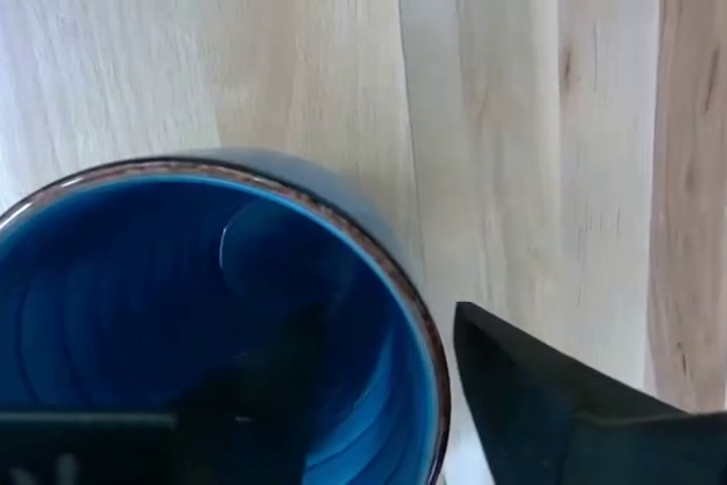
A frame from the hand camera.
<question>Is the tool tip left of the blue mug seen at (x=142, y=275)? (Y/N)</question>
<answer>N</answer>
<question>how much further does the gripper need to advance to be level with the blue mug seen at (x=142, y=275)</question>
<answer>Close to 1.5 centimetres.</answer>
